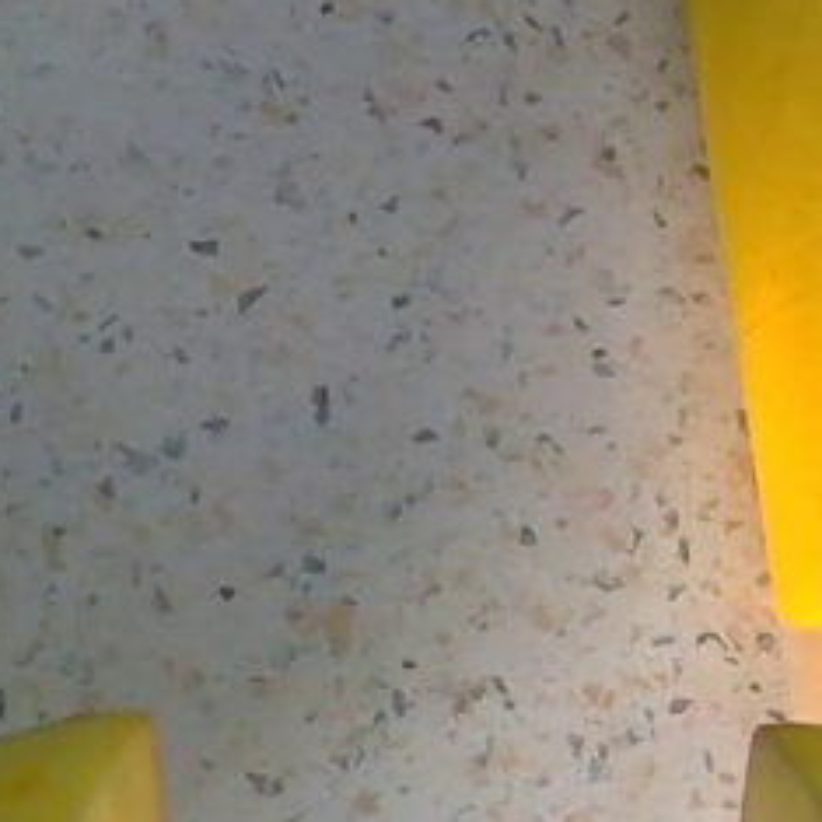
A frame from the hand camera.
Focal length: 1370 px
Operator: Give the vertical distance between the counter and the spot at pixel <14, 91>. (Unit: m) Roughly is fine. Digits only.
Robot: 0.00
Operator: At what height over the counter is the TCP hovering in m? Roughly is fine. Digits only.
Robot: 0.06
